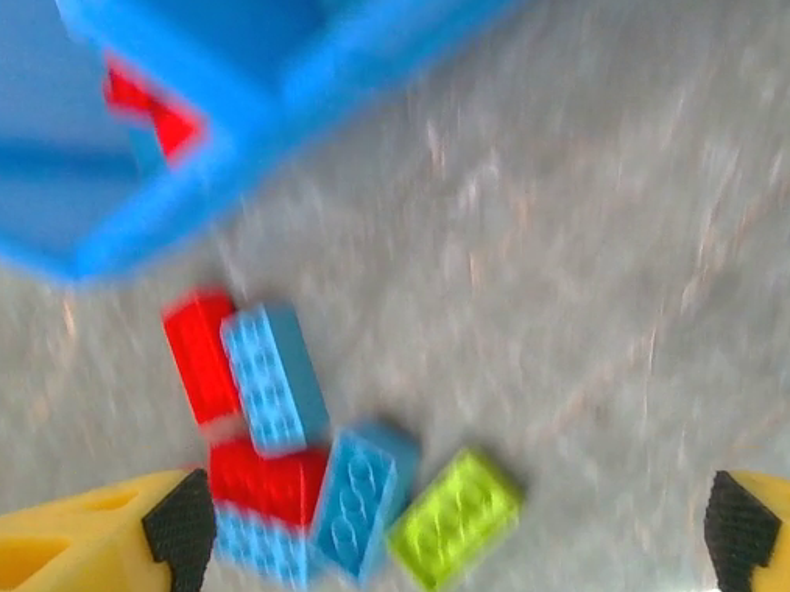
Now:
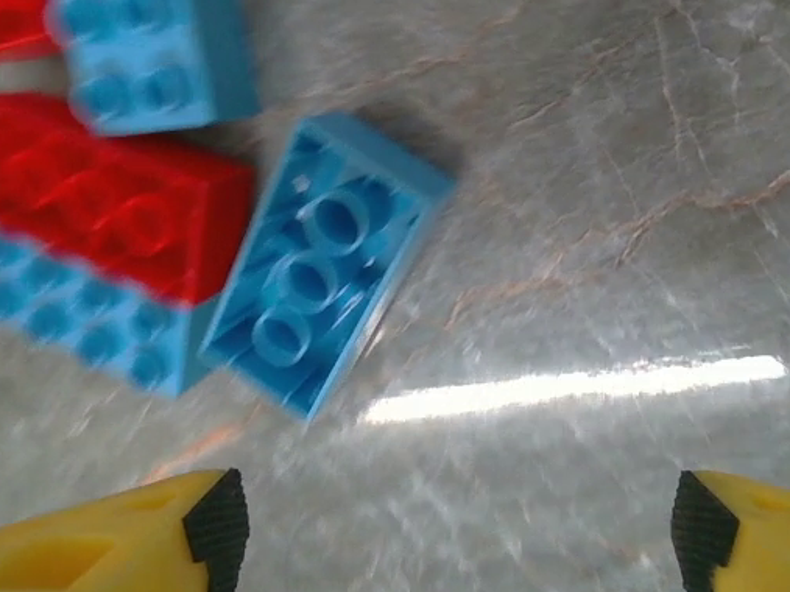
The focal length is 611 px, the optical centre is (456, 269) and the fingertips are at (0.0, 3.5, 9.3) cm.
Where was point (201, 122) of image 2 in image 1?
[302, 439]
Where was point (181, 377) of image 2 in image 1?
[306, 576]
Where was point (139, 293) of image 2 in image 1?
[279, 526]
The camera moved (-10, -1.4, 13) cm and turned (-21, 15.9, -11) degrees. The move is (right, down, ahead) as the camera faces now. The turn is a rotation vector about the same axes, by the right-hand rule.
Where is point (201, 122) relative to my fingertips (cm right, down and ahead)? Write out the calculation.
Same point in image 1: (302, 439)
Lens distortion: small
Corrected for the turn = (302, 439) rotated by (21, -15.9, 11) degrees = (97, 164)
Disparity in x = 97 − 201 = -104 px
Pixels from centre = 97 − 456 = -359 px
Depth = (focal length × move right − pixels from centre × move ahead) / disparity = (611 × (-10) − (-359) × 13) / (-104) = (-6110 − (-4667)) / (-104) = -1443 / (-104) = 13.9 cm
Right of the camera = (x − centre x) × depth / focal length = (201 − 456) × 13.9 / 611 = -5.8 cm
Down from the camera = (y − centre y) × depth / focal length = (122 − 269) × 13.9 / 611 = -3.3 cm
Offset = (right, down, depth) − fingertips = (-5.8, -3.3, 13.9) − (0.0, 3.5, 9.3) = (-5.8, -6.8, 4.6) cm
Would closing now pinch that exact spot? no
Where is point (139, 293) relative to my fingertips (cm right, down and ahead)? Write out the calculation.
Same point in image 1: (279, 526)
Lens distortion: small
Corrected for the turn = (279, 526) rotated by (21, -15.9, 11) degrees = (66, 249)
Disparity in x = 66 − 139 = -73 px
Pixels from centre = 66 − 456 = -390 px
Depth = (focal length × move right − pixels from centre × move ahead) / disparity = (611 × (-10) − (-390) × 13) / (-73) = (-6110 − (-5070)) / (-73) = -1040 / (-73) = 14.2 cm
Right of the camera = (x − centre x) × depth / focal length = (139 − 456) × 14.2 / 611 = -7.4 cm
Down from the camera = (y − centre y) × depth / focal length = (293 − 269) × 14.2 / 611 = 0.6 cm
Offset = (right, down, depth) − fingertips = (-7.4, 0.6, 14.2) − (0.0, 3.5, 9.3) = (-7.4, -2.9, 4.9) cm
Would closing now pinch that exact spot? no
